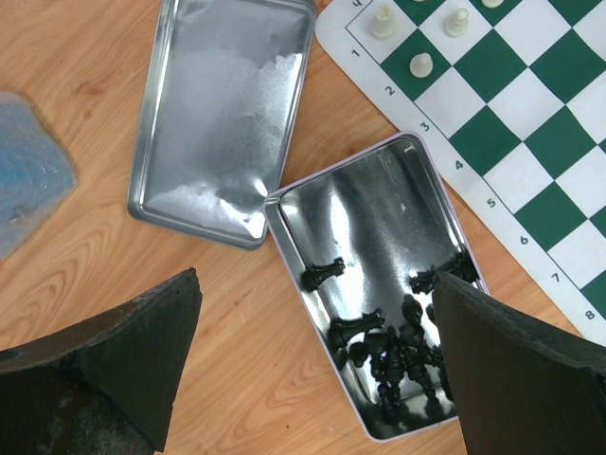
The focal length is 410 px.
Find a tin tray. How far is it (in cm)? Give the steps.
Position in the image: (227, 68)
Opposite edges: (144, 98), (292, 127)
Size in pixels = √((292 − 144)² + (127 − 98)²) = 151 px
Actual size ≈ 12.0 cm
Depth = focal length × actual size ÷ size in pixels = 410 × 12.0 ÷ 151 = 32.6 cm
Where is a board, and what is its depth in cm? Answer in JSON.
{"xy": [559, 111], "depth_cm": 28.7}
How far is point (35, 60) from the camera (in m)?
0.34
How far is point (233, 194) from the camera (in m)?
0.33
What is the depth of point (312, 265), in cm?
32.4
